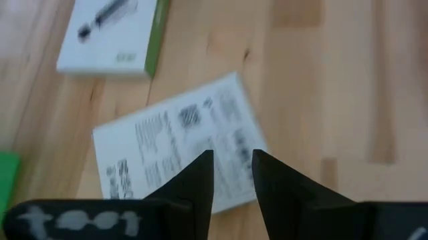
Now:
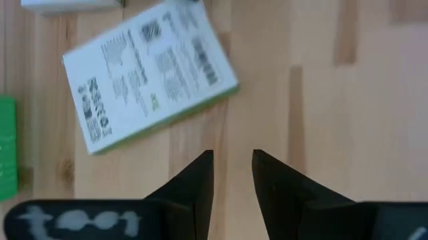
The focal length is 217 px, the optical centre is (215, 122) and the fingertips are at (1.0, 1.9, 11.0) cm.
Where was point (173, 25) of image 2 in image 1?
[214, 113]
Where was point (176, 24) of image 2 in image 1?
[218, 112]
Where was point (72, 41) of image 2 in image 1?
[95, 105]
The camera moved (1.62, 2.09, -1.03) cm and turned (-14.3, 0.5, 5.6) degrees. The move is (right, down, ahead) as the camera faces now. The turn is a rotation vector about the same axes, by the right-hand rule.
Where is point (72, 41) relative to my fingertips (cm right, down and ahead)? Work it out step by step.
In image 1: (95, 105)
Lens distortion: small, but the point shifts too little to triangulate reliably
Depth ≈ 18.4 cm
Right of the camera ≈ -12.3 cm
Down from the camera ≈ -7.0 cm
Offset = (right, down, depth) − fingertips = (-12.3, -7.0, 18.4) − (1.0, 1.9, 11.0) = (-13.3, -8.9, 7.4) cm
Between the fingers? no
